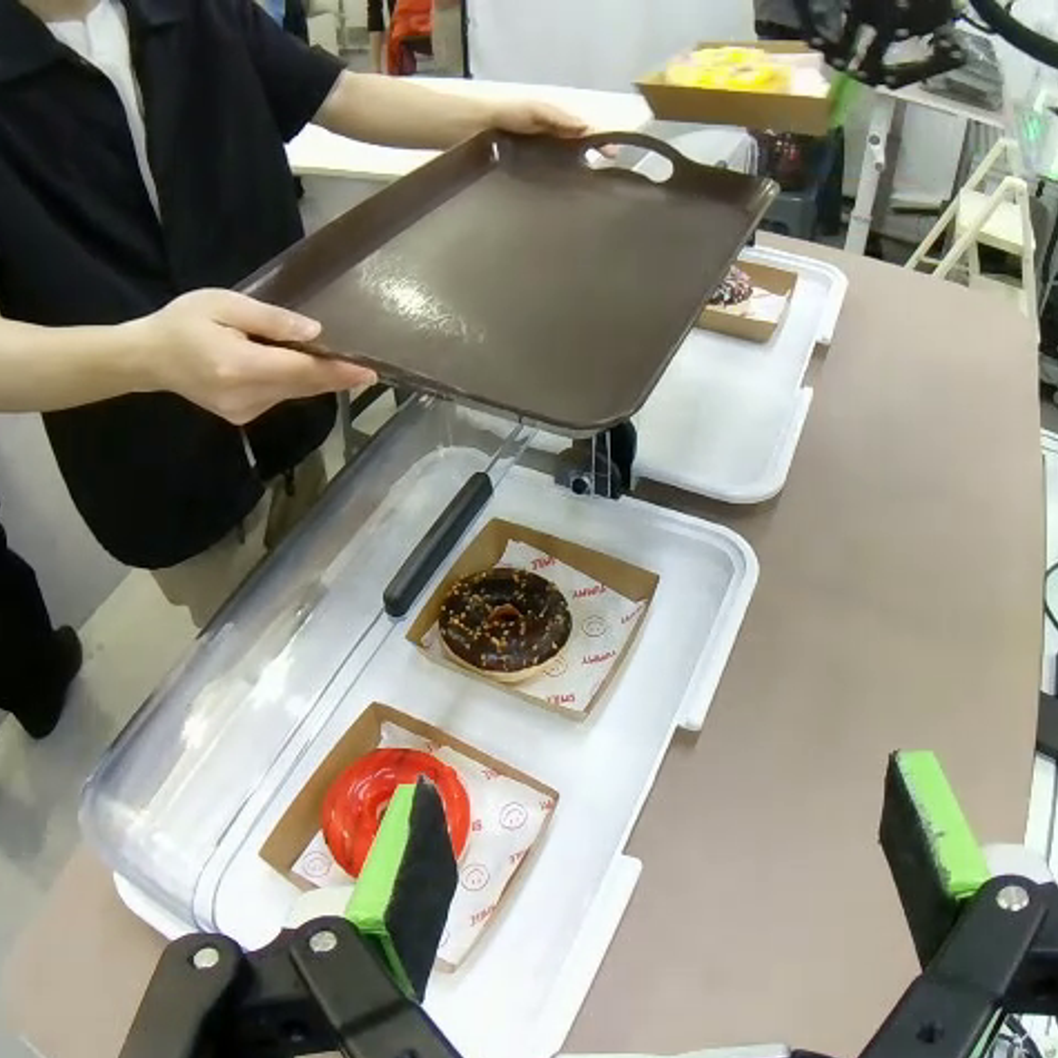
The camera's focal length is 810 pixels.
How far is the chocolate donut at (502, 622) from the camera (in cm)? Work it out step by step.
Real span ~ 9.1 cm
Edges: (449, 593), (560, 649)
Span in the image = sqrt((560 - 449)**2 + (649 - 593)**2) = 124 px
Distance = focal length * real span / span in the image = 810 * 9.1 / 124 = 59.4 cm
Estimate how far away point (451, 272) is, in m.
0.55
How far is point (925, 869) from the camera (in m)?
0.12
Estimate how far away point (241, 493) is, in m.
0.80
